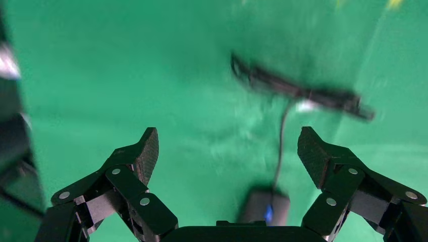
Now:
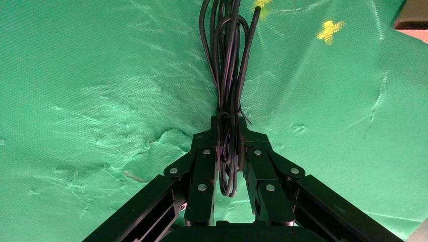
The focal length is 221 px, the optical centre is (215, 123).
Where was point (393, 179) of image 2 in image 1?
out of view
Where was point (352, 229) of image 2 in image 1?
on the gripper
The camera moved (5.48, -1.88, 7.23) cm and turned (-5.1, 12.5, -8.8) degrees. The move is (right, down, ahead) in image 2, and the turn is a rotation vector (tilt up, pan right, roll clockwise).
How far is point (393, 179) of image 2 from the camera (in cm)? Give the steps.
Match in image 1: out of view, so can't triangulate
Estimated depth: about 22.3 cm
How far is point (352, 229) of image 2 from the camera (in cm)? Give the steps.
Match in image 1: it moves with the camera, so can't triangulate
Estimated depth: about 7.1 cm
